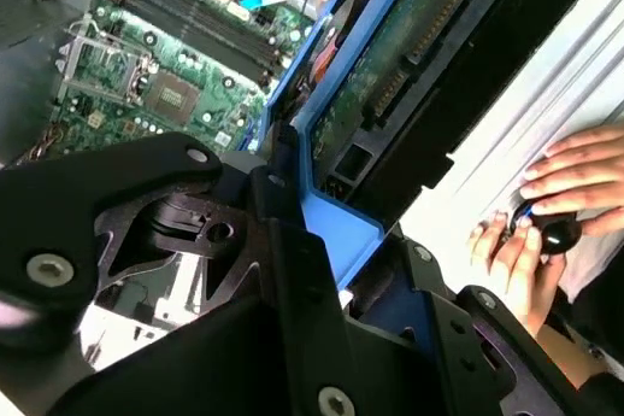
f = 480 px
- Give me the width of the square chip near column 171, row 97, please.
- 43 millimeters.
